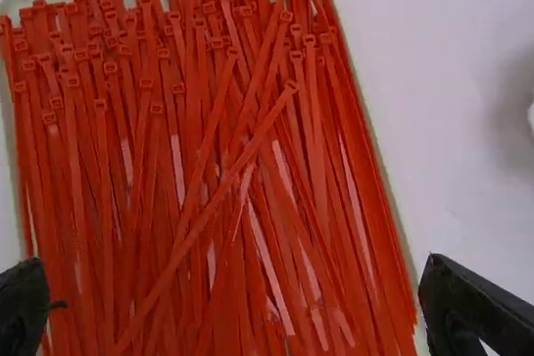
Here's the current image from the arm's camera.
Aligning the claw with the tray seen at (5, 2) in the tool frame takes 175 mm to the left and 38 mm up.
